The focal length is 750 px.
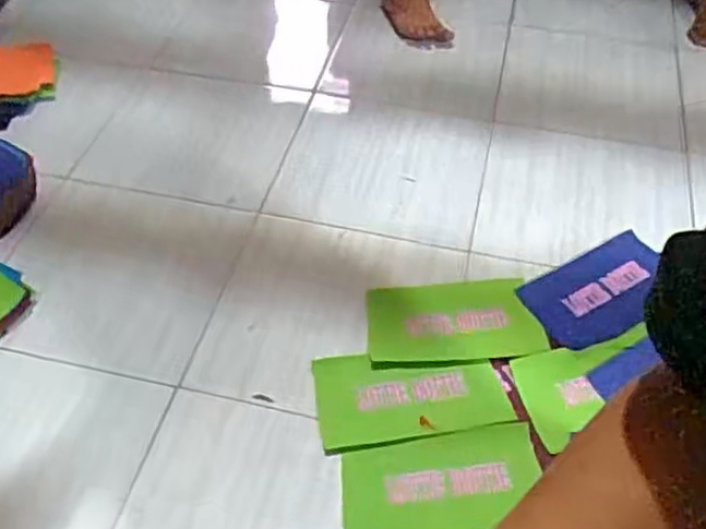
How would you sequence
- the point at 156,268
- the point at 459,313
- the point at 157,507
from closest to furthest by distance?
the point at 157,507 < the point at 459,313 < the point at 156,268

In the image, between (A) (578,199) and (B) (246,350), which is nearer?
(B) (246,350)

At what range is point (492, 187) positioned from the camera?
1635 millimetres

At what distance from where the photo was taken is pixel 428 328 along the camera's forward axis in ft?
4.22

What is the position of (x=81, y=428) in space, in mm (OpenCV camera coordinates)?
(-423, 255, 1160)

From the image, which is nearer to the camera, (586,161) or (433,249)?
(433,249)

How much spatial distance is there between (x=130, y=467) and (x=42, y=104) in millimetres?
1078

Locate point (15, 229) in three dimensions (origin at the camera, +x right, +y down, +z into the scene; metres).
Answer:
(-0.644, -0.067, 1.420)

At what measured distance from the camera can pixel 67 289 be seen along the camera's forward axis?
1.31 meters

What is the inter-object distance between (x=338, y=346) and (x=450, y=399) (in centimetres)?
26.4

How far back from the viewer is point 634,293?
1.38 metres

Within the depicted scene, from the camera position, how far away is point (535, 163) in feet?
5.42

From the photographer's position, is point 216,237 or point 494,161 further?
point 494,161

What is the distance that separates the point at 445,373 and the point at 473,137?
602 mm

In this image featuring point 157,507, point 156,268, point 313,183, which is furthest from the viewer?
point 313,183

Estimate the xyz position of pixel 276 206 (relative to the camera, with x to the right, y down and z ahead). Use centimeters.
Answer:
(-16.4, -12.4, 160.5)

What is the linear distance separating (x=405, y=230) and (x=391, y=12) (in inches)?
23.27

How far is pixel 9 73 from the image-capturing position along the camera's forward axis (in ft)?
5.85

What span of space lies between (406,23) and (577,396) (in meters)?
1.12

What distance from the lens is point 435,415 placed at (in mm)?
1178

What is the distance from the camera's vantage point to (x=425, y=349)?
1255 millimetres

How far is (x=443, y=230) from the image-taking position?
1679mm

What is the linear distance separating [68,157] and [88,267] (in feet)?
2.21
